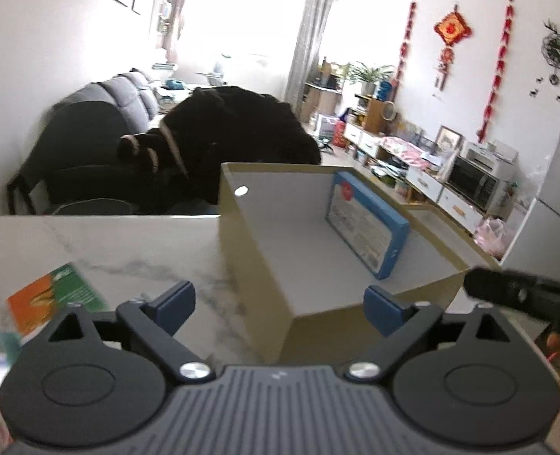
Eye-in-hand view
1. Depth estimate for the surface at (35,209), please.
Approximately 31.0 in.
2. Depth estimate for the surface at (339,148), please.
Approximately 138.8 in.
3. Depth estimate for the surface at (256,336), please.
Approximately 11.3 in.
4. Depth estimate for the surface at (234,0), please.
Approximately 126.0 in.
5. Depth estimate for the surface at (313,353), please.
Approximately 9.3 in.
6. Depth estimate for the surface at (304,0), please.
Approximately 134.2 in.
